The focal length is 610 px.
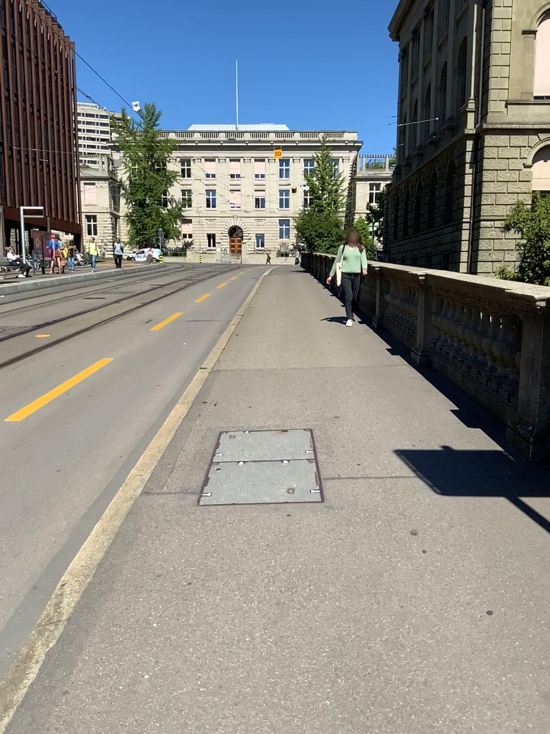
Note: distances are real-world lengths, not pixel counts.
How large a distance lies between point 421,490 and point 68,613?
2.01 m

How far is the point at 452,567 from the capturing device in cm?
265

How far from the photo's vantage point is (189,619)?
2.34 m

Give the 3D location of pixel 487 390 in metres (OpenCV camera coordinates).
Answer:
(1.71, 0.20, 4.95)

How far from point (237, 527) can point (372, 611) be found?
0.95m

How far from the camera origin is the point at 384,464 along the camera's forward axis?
13.0 feet

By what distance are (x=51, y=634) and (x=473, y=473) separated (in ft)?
8.43

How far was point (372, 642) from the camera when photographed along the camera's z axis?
2172 mm

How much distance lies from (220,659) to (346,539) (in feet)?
3.32

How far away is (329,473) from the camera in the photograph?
3.81 m

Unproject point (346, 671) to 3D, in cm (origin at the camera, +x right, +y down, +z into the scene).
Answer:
(23, 102, 203)

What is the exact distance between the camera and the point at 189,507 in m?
3.37

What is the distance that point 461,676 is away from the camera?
1.99 metres

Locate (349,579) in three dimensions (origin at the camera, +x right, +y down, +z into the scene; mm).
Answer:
(312, 911, 2590)

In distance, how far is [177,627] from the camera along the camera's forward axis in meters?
2.29

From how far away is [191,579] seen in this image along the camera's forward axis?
2.63 metres
